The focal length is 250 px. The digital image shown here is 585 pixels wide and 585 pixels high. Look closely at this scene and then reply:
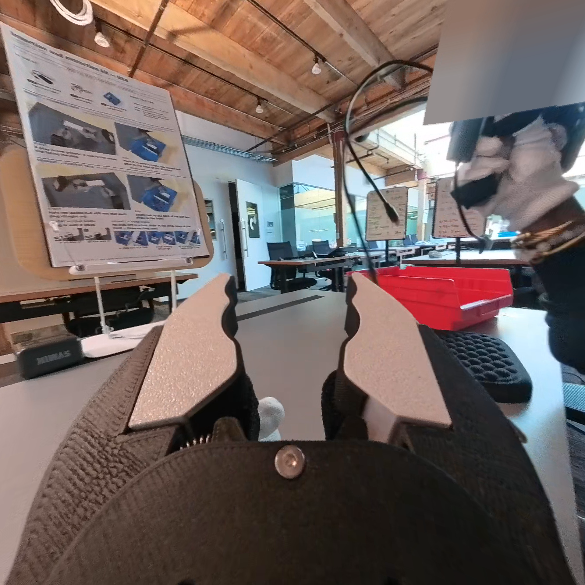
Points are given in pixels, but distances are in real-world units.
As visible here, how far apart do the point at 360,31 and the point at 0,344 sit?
469.6cm

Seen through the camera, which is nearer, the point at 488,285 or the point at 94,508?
the point at 94,508

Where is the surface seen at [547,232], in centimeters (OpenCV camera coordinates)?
(26.9, -6.4, 25.8)

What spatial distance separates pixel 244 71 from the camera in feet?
10.452

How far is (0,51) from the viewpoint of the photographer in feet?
9.959

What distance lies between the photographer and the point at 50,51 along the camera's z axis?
46.9 cm

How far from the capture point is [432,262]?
169.2 cm

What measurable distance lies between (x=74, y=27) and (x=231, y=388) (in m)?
4.686

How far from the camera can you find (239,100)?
423.1 centimetres

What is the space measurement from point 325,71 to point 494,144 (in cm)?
466.7

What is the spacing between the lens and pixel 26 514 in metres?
0.171

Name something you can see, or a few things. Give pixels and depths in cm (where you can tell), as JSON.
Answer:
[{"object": "thin black USB cable", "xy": [348, 132]}, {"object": "black box", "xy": [47, 357], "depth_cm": 38.2}, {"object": "grey table", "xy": [285, 342], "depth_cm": 46.4}, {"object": "red bin", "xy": [443, 294], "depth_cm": 44.6}, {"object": "stand", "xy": [104, 158], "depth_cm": 49.9}]

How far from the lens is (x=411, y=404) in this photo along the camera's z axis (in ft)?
0.209

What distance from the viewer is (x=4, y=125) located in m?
4.136

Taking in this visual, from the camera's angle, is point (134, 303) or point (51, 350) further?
point (134, 303)

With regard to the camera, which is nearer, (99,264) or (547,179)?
(547,179)

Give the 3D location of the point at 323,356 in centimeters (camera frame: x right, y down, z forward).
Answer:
(5.0, 10.2, 39.2)

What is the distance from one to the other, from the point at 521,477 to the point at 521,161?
12.99 inches
